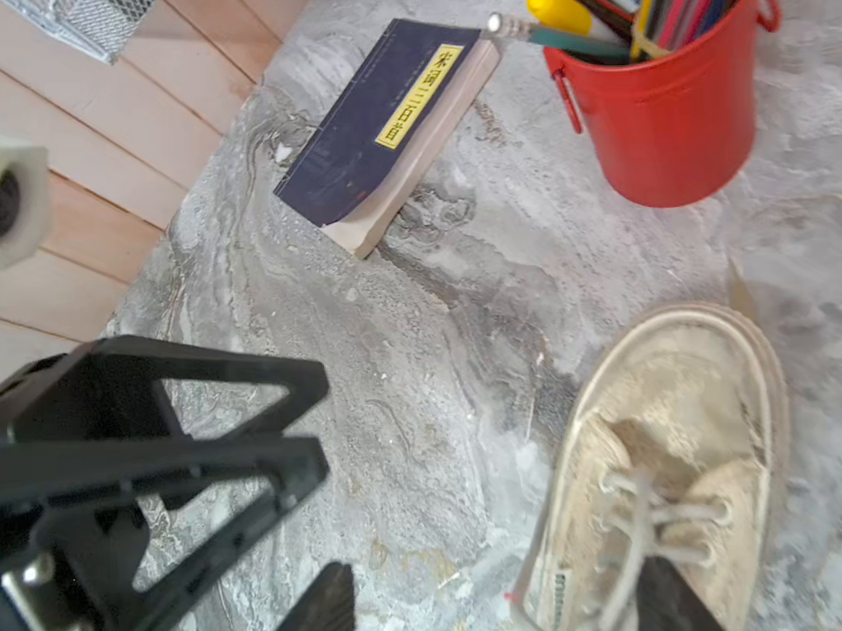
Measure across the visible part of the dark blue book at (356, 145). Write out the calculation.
True size ≈ 18.8 cm
Edge pixels: (306, 217), (441, 25)
Size in the image = √((441 - 306)² + (217 - 25)²) = 235 px
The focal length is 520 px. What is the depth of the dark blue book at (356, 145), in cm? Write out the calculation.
Depth = focal length · true size / size in the image = 520 · 18.8 / 235 = 41.6 cm
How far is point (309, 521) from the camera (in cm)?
34.3
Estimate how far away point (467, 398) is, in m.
0.327
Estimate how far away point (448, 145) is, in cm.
41.0
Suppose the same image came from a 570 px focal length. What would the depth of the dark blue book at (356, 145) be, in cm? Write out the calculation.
Depth = focal length · true size / size in the image = 570 · 18.8 / 235 = 45.6 cm
